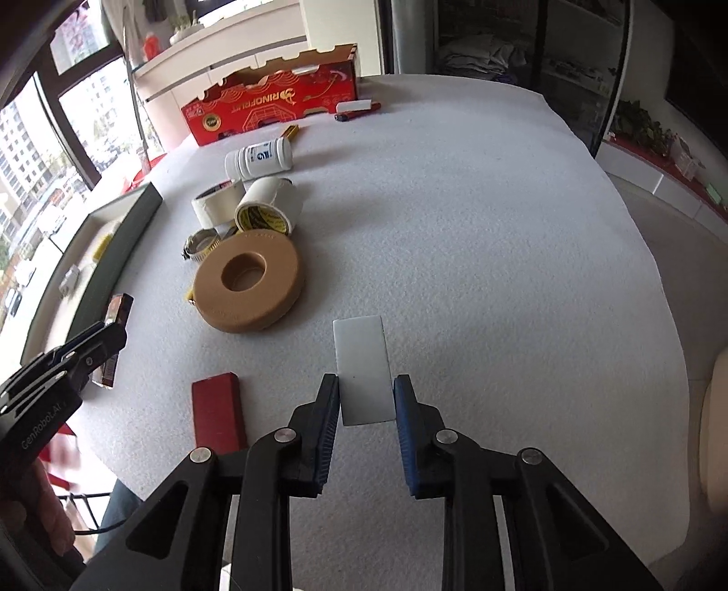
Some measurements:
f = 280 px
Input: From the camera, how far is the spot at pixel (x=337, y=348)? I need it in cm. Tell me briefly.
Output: The spot at pixel (x=337, y=348) has a depth from the camera of 12.6 centimeters.
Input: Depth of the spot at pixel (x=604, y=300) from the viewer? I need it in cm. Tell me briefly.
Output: The camera is separated from the spot at pixel (x=604, y=300) by 16.0 centimeters.
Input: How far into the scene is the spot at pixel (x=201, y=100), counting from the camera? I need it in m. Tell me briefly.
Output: The spot at pixel (x=201, y=100) is at a depth of 0.288 meters.
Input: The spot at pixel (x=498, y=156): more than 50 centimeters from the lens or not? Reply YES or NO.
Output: NO
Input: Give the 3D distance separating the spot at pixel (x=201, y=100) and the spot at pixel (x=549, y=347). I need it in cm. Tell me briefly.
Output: The distance from the spot at pixel (x=201, y=100) to the spot at pixel (x=549, y=347) is 53.4 centimeters.
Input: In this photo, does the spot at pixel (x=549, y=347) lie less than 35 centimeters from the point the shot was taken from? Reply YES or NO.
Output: YES
